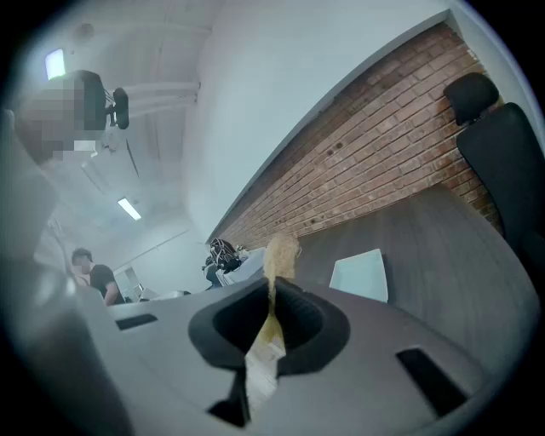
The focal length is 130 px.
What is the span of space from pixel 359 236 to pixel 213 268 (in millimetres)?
2379

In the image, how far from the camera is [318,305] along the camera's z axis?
6.1cm

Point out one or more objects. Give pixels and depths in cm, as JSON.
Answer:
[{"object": "tan scrubbing sponge", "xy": [278, 260], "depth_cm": 11.9}]

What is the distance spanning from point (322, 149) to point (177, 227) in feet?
13.604

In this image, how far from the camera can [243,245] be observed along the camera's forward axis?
2032 mm

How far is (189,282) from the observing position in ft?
9.653

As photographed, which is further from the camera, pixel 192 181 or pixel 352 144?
pixel 192 181

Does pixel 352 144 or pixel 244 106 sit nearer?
pixel 352 144

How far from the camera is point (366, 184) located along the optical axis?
63.1 centimetres

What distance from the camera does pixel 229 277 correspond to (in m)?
1.216

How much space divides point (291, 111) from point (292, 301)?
84.2cm

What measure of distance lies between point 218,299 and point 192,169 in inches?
95.29

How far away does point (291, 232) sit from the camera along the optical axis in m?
1.190

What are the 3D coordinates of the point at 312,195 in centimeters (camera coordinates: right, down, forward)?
(29.6, -13.4, 90.6)

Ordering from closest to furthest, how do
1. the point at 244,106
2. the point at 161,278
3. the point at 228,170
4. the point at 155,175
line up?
the point at 244,106 < the point at 228,170 < the point at 155,175 < the point at 161,278

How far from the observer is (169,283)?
265.4 centimetres

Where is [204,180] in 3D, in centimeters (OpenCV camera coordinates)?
(-99.0, -48.9, 176.0)

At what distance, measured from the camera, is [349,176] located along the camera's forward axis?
26.84 inches
